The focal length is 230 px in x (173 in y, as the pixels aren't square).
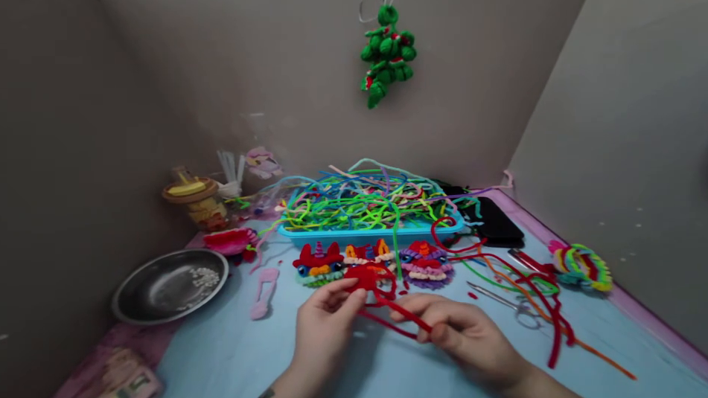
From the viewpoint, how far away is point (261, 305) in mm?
372

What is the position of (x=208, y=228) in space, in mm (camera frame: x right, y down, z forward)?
(-306, 82, 504)

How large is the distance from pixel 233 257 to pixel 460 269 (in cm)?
41.8

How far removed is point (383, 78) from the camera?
1.247ft

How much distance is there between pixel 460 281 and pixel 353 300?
0.209m

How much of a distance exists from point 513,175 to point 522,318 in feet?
1.340

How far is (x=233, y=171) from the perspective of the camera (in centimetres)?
59.1

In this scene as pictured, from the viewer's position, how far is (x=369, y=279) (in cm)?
31.7

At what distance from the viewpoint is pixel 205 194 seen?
1.452ft

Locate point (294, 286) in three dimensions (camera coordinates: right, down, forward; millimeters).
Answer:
(-102, 196, 413)

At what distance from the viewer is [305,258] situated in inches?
16.32

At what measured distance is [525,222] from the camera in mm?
529

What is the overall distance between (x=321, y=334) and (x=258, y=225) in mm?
367

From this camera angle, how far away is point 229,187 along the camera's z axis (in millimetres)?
576

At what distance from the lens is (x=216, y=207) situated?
476 mm

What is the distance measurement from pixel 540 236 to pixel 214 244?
2.136ft

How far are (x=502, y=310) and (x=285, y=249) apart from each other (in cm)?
39.4

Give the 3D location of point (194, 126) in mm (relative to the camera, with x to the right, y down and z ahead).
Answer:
(-393, -239, 571)
